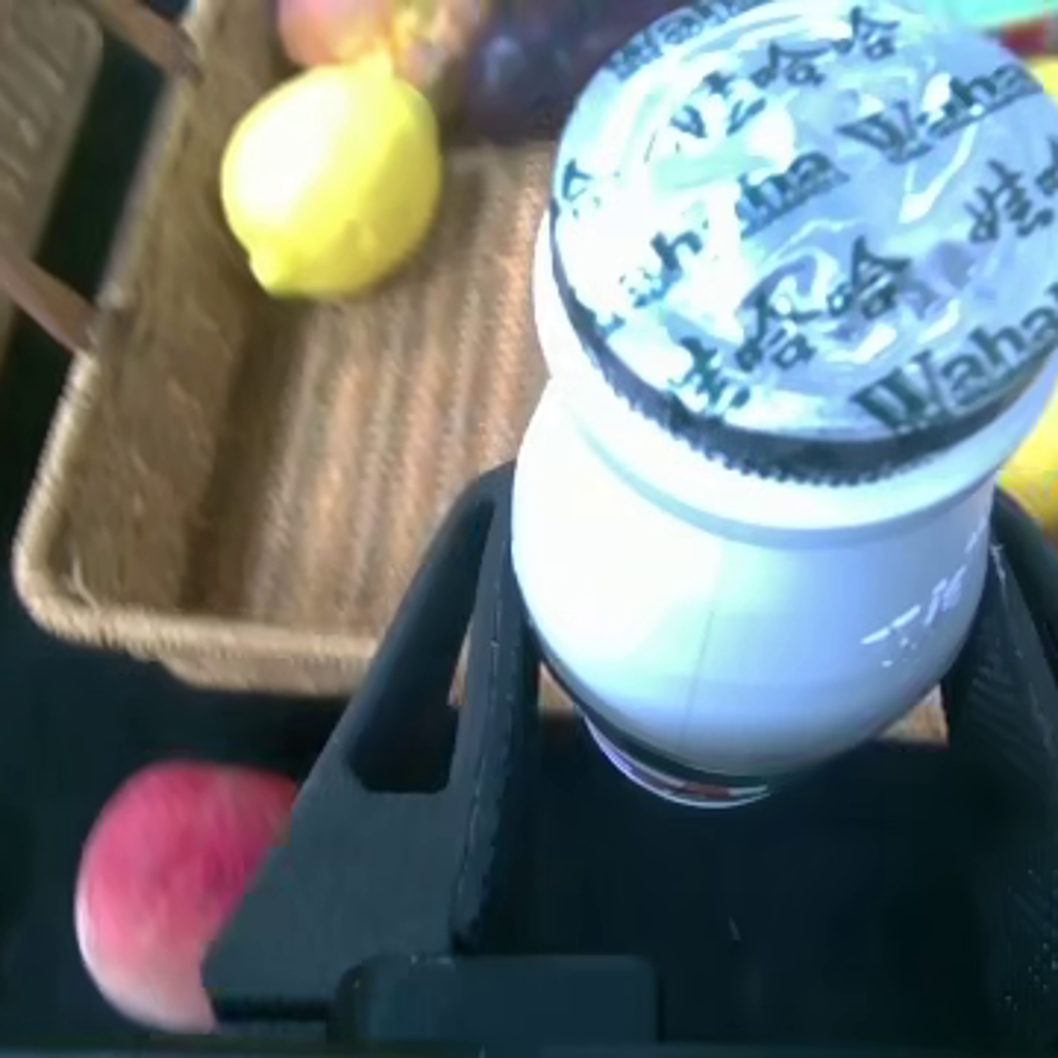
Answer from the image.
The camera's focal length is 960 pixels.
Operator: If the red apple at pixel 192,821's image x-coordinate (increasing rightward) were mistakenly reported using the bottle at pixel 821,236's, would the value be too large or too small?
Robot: too large
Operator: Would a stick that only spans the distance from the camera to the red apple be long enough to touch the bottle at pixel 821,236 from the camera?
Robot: yes
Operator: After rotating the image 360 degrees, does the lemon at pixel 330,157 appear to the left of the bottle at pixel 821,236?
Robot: yes
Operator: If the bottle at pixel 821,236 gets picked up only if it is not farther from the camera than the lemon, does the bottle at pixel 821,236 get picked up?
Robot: yes
